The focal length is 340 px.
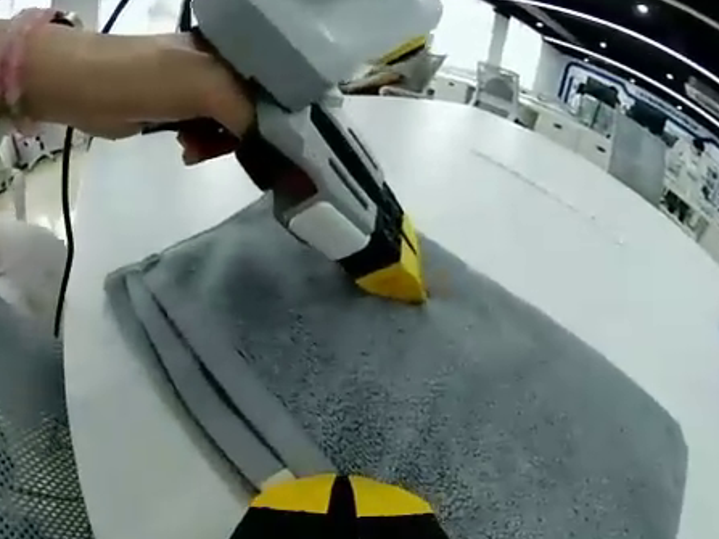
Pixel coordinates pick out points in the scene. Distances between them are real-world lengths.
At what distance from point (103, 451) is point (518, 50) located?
6.708 m

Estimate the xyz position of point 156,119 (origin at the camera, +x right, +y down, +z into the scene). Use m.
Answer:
(-0.074, -0.060, 0.103)

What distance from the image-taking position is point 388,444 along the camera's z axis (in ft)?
0.389

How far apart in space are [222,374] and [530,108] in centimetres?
316.3

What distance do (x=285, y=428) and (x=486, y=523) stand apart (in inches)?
3.47

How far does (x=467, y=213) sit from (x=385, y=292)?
17.9cm

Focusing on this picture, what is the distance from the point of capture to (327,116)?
150mm

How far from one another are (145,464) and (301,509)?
0.077m

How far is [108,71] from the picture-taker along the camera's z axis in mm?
80

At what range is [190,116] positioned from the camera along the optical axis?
105 mm

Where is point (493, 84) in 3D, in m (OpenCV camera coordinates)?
(1.188, -1.666, 2.528)

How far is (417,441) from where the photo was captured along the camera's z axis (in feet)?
0.395

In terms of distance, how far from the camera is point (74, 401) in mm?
112

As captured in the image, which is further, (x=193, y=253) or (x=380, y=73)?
(x=380, y=73)

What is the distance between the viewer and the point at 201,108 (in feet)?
0.331

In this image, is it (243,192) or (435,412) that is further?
(243,192)

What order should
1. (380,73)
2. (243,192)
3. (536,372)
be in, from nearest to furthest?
(536,372) < (243,192) < (380,73)

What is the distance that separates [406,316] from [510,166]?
437 millimetres

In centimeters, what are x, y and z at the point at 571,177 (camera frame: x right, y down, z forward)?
(42.0, -19.5, 56.4)

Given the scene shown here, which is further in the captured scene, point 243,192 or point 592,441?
point 243,192

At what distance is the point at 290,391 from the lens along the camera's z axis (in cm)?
13.3

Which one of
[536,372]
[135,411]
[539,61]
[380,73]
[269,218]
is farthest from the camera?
[539,61]

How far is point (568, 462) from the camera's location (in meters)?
0.116
